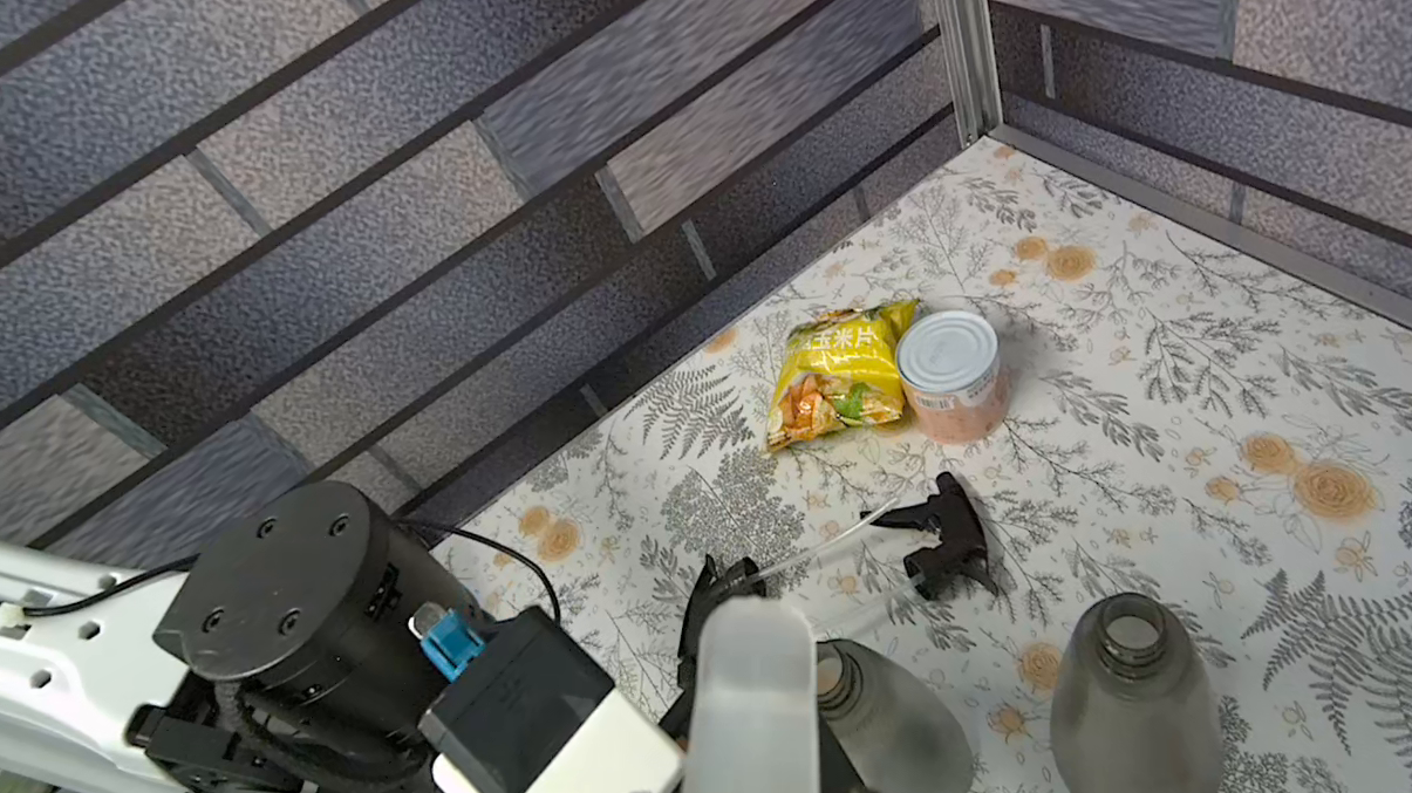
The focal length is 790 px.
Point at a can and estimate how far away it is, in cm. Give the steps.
Position in the image: (948, 351)
Edge pixels: (905, 389), (1000, 365)
Apparent size = sqrt((1000 - 905)**2 + (389 - 365)**2) = 98 px
Real size ~ 6.8 cm
Depth = focal length * real size / apparent size = 790 * 6.8 / 98 = 54.8 cm
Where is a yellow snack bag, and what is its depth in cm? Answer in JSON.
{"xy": [839, 387], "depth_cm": 62.0}
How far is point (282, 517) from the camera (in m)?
0.228
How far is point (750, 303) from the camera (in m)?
0.859
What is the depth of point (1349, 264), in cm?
59.2
